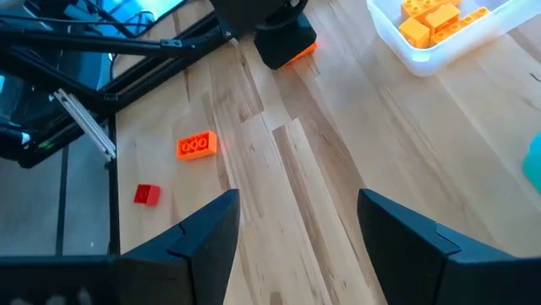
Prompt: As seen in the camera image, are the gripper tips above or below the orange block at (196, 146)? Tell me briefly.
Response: The gripper tips appear below the orange block at (196, 146) in the camera image.

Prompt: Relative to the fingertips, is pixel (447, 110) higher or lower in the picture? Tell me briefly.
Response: Pixel (447, 110) is higher in the picture.

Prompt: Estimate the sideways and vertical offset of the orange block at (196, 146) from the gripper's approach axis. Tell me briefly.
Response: Move 13.6cm left and 8.6cm down.

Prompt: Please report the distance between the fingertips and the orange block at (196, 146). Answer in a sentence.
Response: From the fingertips, the distance to the orange block at (196, 146) comes to 35.0cm.

